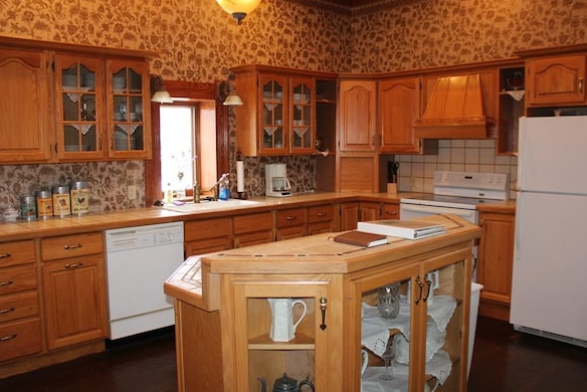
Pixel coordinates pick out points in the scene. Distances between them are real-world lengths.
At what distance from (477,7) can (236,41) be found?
2.39 meters

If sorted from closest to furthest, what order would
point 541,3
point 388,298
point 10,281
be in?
point 388,298 < point 10,281 < point 541,3

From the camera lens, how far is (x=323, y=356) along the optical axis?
6.86 ft

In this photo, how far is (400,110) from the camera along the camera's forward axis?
18.3 ft

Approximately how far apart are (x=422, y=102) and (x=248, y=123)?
1741mm

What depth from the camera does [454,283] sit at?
9.19 feet

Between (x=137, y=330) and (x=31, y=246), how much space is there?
101 centimetres

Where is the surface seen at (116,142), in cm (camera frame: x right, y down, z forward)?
(-138, -42, 425)

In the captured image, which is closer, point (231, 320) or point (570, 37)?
point (231, 320)

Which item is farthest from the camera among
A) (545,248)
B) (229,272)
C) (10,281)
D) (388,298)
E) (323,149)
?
(323,149)

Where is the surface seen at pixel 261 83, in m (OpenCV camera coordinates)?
(-0.30, -1.06, 5.18)

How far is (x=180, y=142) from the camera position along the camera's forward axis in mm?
5188

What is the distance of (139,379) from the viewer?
3.54 m

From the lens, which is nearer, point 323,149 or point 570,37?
point 570,37

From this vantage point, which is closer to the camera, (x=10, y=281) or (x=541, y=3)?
(x=10, y=281)

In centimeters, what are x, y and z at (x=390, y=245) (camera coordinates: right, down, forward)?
(42, 21, 235)

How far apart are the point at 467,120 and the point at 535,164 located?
0.97 meters

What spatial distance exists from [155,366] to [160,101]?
6.80ft

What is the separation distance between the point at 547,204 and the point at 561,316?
838 millimetres

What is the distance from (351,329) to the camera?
2.11 meters

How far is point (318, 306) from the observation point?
207cm

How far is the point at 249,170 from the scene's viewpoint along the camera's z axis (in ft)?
18.4

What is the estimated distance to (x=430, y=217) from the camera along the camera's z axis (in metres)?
3.11
